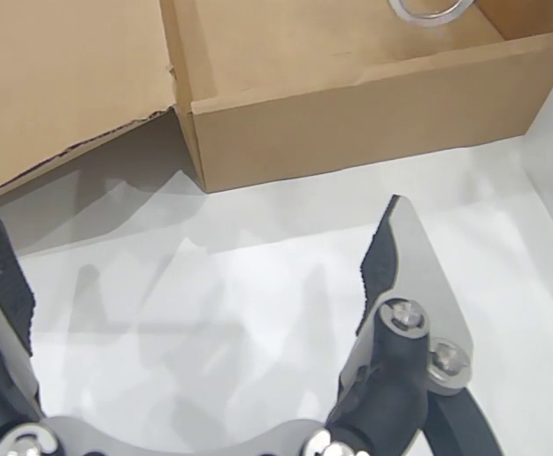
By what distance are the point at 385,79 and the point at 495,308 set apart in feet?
0.37

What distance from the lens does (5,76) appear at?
22.3 centimetres

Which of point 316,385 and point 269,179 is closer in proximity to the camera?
point 316,385

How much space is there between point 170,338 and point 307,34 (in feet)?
0.71

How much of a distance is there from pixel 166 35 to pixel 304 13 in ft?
0.47

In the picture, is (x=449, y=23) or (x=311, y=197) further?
(x=449, y=23)

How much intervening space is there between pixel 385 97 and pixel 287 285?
0.10m

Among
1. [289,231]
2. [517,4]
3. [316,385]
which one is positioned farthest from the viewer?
[517,4]

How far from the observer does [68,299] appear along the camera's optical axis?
20.2 centimetres

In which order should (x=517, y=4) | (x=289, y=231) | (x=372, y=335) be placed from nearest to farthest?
1. (x=372, y=335)
2. (x=289, y=231)
3. (x=517, y=4)

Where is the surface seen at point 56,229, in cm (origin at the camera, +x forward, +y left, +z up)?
(21.8, 12.0, -0.3)

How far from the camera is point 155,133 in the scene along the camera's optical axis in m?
0.25

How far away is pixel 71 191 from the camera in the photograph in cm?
23.0

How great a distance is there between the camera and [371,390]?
8.2cm

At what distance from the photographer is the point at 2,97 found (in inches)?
8.37

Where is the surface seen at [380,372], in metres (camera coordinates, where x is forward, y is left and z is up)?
(0.085, -0.018, -0.025)

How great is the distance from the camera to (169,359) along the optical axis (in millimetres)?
195

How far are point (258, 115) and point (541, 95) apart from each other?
0.14 m

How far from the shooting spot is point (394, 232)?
4.46 inches

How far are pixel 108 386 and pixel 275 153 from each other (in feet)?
0.44

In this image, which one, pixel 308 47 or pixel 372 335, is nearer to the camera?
pixel 372 335

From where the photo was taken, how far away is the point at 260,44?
0.937 feet

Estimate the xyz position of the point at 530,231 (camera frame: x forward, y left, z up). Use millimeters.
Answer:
(237, -117, 0)
